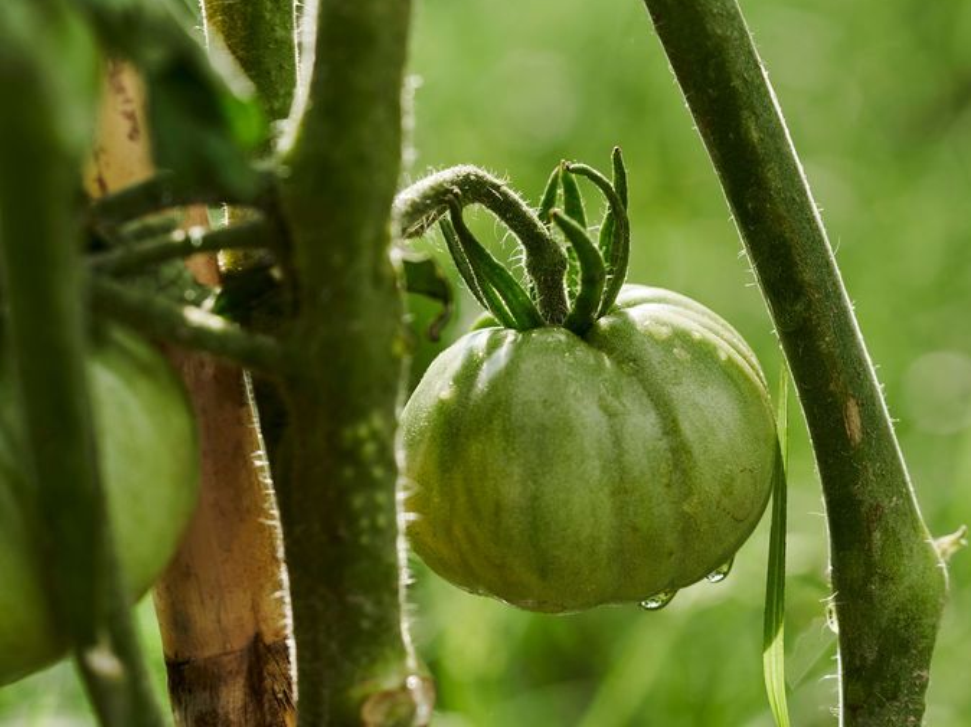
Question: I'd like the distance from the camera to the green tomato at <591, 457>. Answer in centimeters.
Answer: 39.6 cm.

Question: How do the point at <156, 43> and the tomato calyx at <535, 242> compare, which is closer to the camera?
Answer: The point at <156, 43>.

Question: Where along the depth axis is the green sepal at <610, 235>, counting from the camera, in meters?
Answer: 0.441 m.

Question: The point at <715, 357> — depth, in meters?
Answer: 0.415 m.

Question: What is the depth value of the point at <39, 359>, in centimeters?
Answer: 27.0 cm.

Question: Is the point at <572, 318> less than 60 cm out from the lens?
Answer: Yes.

